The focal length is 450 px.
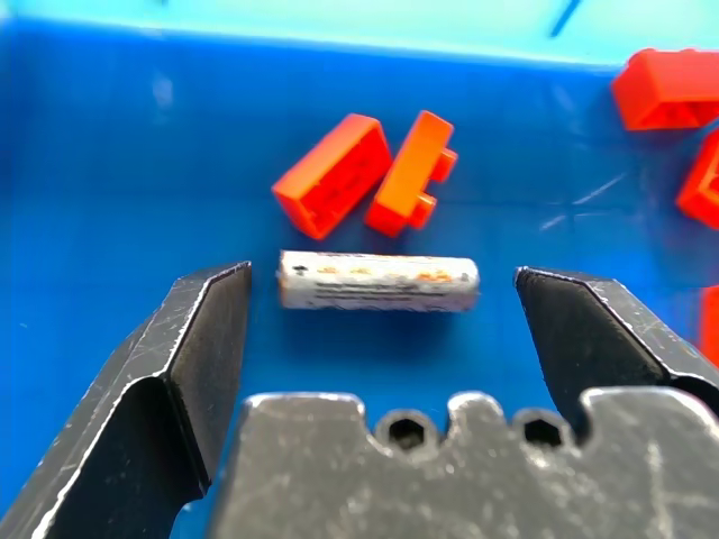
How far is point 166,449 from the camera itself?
0.06 metres

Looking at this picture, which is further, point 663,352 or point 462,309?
point 462,309

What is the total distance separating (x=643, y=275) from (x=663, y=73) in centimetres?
6.8

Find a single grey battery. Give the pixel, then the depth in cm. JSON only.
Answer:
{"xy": [378, 281], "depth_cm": 12.4}

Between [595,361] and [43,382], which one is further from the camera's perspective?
[43,382]

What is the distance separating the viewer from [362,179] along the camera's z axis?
5.21 inches

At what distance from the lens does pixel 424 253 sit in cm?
14.3

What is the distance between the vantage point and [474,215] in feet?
0.49

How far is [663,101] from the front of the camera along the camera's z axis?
144 millimetres

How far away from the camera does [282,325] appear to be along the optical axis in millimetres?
136

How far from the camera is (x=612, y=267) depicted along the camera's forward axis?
0.15 metres

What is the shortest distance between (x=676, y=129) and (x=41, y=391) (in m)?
0.22

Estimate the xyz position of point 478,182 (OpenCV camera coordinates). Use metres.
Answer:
(0.042, -0.029, 0.151)

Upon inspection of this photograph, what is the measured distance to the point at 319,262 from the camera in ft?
0.41

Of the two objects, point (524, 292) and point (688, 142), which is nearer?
point (524, 292)

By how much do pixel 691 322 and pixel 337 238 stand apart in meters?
0.12

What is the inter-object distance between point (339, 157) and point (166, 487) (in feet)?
0.29

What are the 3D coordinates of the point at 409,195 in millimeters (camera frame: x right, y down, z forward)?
(15, -20, 123)
